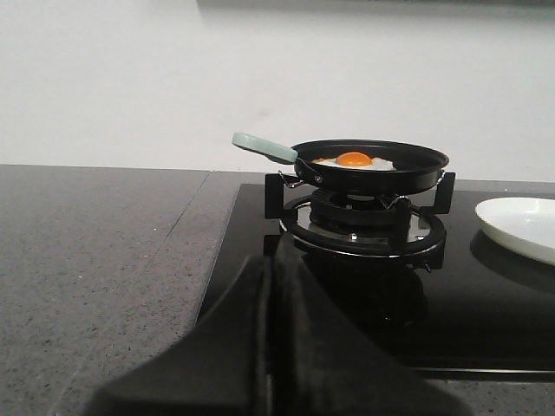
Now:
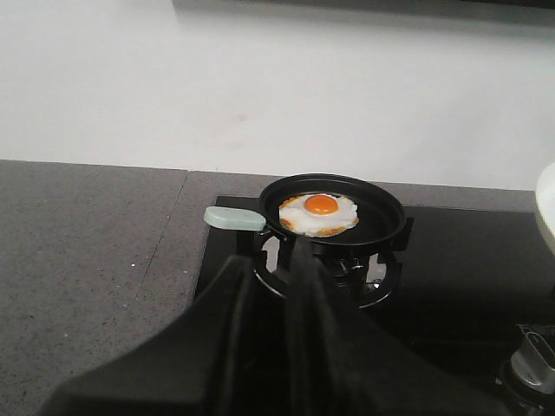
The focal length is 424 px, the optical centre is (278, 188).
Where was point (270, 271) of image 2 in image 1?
[303, 227]
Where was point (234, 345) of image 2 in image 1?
on the gripper
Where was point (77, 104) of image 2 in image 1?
[102, 104]
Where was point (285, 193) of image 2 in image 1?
[315, 155]
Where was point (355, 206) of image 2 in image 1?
[390, 162]
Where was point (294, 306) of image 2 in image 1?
on the gripper
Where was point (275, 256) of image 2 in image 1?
[307, 217]
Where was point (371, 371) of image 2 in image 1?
on the gripper
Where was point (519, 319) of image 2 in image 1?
out of view
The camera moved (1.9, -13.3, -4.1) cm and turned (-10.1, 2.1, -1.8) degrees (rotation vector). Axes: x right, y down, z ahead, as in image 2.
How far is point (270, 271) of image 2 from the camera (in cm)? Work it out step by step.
Same point in image 1: (303, 227)
Lens distortion: small
Corrected for the turn = (303, 227) rotated by (10.1, -2.1, 1.8) degrees = (287, 153)
Parallax in y = 153 - 271 = -118 px
Pixels from centre = 153 - 188 = -35 px
Depth = (focal length × move down - pixels from centre × move ahead) / parallax = (424 × (-13.3) - (-35) × (-4.1)) / (-118) = (-5639.2 - 143.5) / (-118) = -5782.7 / (-118) = 49.0 cm
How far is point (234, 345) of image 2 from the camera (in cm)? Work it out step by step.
Same point in image 1: it moves with the camera, so can't triangulate
Depth ≈ 8.8 cm
